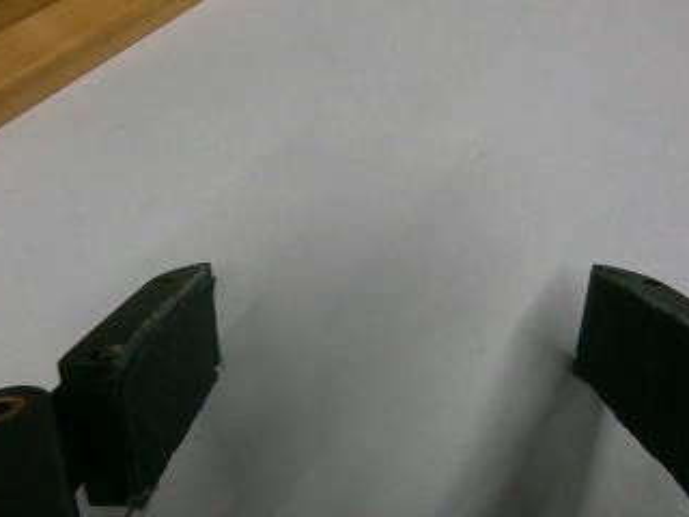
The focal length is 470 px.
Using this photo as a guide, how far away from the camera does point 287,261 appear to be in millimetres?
119

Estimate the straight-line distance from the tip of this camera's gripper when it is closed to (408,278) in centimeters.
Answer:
0.5

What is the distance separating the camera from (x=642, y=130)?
0.453 ft

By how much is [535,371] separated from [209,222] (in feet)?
0.292

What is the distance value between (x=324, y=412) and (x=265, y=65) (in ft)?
0.361

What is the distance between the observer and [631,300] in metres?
0.077

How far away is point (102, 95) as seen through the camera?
146 mm

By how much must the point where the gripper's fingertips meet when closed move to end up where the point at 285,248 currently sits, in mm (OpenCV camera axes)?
(-28, -10, 8)

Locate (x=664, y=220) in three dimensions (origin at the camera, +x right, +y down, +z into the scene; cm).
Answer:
(8.7, -1.0, 12.3)

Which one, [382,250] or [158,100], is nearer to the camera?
[382,250]

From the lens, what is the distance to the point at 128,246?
12.2cm

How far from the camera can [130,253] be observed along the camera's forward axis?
0.121 meters

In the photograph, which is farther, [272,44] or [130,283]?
[272,44]

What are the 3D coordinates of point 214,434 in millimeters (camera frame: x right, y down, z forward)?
(-28, 38, 101)

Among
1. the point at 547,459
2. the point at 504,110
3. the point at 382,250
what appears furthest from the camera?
the point at 504,110

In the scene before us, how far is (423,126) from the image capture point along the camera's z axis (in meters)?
0.140

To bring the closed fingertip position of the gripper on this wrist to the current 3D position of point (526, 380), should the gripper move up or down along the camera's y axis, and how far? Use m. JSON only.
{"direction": "down", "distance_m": 0.020}

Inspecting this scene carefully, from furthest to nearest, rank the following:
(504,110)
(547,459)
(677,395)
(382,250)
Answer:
(504,110), (382,250), (547,459), (677,395)

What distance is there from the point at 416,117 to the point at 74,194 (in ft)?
0.327

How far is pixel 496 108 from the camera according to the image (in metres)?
0.142

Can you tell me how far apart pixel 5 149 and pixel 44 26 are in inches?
1.54

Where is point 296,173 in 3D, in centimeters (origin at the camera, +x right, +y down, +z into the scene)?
(-1.4, -2.4, 13.2)

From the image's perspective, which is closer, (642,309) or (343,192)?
(642,309)

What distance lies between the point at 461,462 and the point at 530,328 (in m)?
0.035

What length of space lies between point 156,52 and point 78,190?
56 millimetres

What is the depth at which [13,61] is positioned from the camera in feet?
0.445

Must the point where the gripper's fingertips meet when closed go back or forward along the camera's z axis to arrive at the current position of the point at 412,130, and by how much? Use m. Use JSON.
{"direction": "forward", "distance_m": 0.026}
